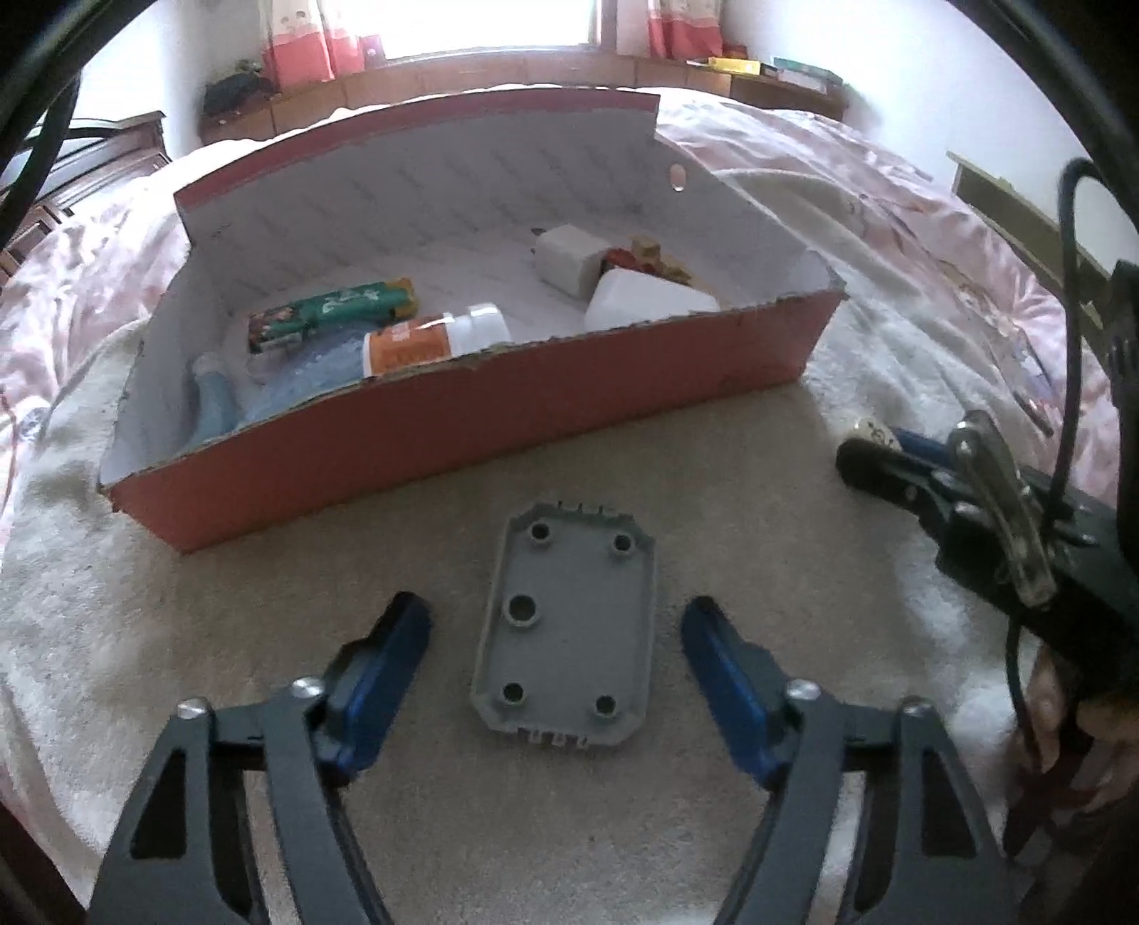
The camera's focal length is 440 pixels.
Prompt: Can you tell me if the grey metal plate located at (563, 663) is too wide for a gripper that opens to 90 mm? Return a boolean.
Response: False

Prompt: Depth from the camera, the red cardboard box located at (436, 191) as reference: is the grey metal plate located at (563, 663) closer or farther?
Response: closer

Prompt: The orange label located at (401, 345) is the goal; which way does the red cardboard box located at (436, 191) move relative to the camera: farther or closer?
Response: closer

